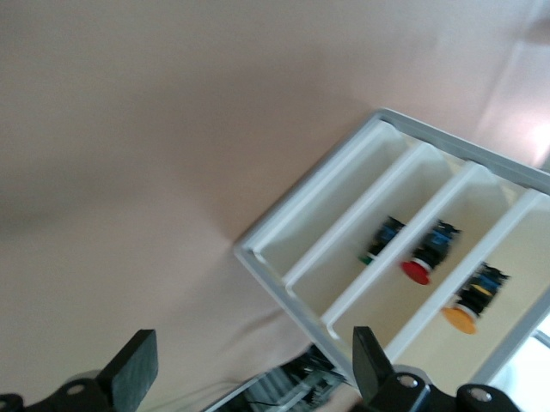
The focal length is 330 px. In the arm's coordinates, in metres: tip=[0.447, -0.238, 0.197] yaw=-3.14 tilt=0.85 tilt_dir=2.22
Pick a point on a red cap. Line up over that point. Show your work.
Red cap: pixel (418, 271)
Where the gripper would land: (132, 157)
Gap right in the image ≈ 0.235 m
Gap up in the image ≈ -0.160 m
Image right, in the arm's axes = (cos(yaw), sin(yaw)) = (cos(-3.14), sin(-3.14)) = (-1.000, -0.002)
Image up, in the arm's axes = (-sin(yaw), cos(yaw)) = (0.002, -1.000)
Move = gap right × image right + gap up × image up = 0.235 × (-1.000, -0.002) + (-0.160) × (0.002, -1.000) = (-0.235, 0.160) m
Target = tip + move = (0.447, -0.238) + (-0.235, 0.160) = (0.212, -0.078) m
Length of the move = √((-0.235)² + 0.160²) = 0.284 m
Lined up before moving (within 0.02 m)? 0.284 ≥ 0.02, so no
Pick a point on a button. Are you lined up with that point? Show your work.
Button: pixel (473, 302)
Where the gripper would land: (132, 157)
Gap right in the image ≈ 0.255 m
Gap up in the image ≈ -0.169 m
Image right, in the arm's axes = (cos(yaw), sin(yaw)) = (cos(-3.14), sin(-3.14)) = (-1.000, -0.002)
Image up, in the arm's axes = (-sin(yaw), cos(yaw)) = (0.002, -1.000)
Move = gap right × image right + gap up × image up = 0.255 × (-1.000, -0.002) + (-0.169) × (0.002, -1.000) = (-0.255, 0.168) m
Target = tip + move = (0.447, -0.238) + (-0.255, 0.168) = (0.192, -0.070) m
Length of the move = √((-0.255)² + 0.168²) = 0.305 m
Lined up (within 0.02 m)? 0.305 ≥ 0.02, so no
